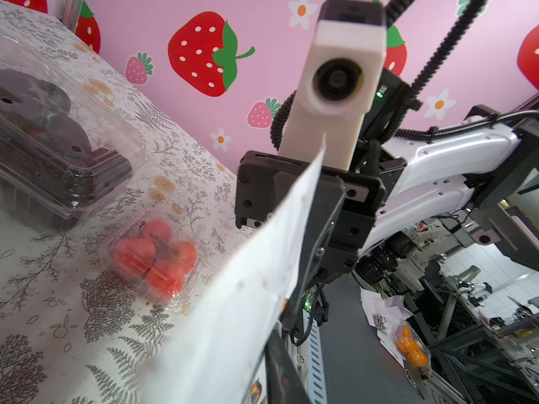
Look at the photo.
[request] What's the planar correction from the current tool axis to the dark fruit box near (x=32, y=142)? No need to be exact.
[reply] Left: 18 centimetres and up: 5 centimetres.
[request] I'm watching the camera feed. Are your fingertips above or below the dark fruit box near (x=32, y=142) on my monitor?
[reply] Below.
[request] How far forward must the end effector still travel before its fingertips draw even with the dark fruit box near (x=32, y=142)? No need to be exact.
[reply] 13 centimetres.
